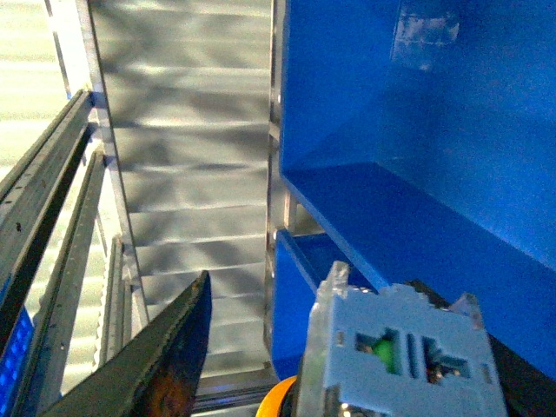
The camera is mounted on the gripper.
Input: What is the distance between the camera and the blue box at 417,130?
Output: 501 millimeters
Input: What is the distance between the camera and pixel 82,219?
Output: 748 millimeters
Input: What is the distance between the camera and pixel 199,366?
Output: 86 millimeters
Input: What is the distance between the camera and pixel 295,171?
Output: 541 millimeters
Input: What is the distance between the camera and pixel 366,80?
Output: 521 millimeters
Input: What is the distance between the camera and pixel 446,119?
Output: 456 millimeters
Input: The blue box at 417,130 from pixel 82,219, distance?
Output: 689 millimeters
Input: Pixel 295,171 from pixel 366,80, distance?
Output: 173 millimeters
